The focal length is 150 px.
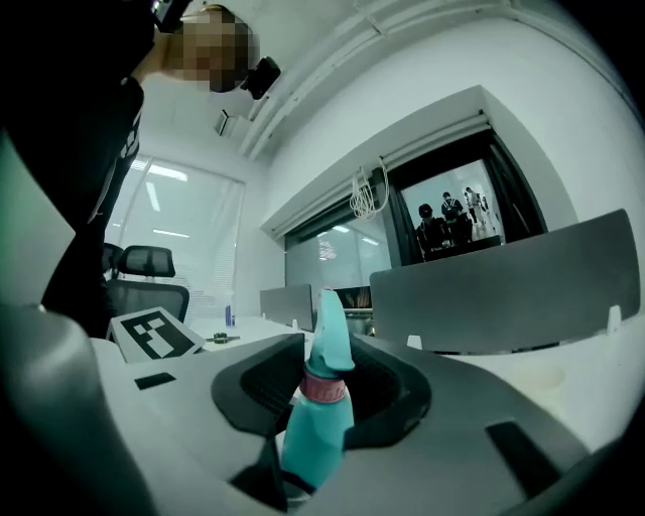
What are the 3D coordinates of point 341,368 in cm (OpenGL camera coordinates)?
(1.0, -6.4, -7.8)

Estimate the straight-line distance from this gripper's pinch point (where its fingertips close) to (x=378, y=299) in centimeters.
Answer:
39.8

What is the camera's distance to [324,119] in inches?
42.96

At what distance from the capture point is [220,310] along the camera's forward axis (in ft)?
4.297

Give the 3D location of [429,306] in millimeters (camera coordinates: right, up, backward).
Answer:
(272, -122, -337)

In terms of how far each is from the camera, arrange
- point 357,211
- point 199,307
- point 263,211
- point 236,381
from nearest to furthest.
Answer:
point 236,381 → point 357,211 → point 199,307 → point 263,211

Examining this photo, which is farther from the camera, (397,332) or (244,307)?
(244,307)

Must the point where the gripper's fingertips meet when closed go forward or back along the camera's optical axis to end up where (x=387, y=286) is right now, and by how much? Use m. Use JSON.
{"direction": "forward", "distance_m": 0.329}

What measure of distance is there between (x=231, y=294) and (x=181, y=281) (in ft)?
2.479

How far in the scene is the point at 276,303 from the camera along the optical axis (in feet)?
3.385

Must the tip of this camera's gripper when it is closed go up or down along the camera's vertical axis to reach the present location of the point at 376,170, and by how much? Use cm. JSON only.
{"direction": "up", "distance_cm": 64.9}

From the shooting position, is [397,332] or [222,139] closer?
[397,332]

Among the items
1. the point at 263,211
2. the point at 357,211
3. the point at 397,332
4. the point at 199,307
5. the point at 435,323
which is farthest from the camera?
the point at 263,211

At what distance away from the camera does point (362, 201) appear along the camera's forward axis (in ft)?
2.938

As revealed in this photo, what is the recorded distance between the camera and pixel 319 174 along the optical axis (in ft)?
3.242

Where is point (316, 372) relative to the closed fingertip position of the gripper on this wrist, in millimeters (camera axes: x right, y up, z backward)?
(3, -18, 23)

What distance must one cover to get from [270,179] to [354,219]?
3.866 ft

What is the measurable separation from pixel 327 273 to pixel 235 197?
4.493ft

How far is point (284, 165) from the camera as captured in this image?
147.4cm

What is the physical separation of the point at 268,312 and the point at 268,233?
994mm

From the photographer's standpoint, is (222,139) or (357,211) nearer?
(357,211)

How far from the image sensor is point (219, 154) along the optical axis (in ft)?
4.729

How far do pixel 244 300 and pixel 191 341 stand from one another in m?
1.581

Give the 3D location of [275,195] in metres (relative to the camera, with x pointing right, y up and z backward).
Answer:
(-0.503, 0.675, -1.497)

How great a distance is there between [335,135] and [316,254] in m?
1.118

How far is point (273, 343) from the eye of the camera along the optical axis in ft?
0.253

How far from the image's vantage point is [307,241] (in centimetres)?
178.0
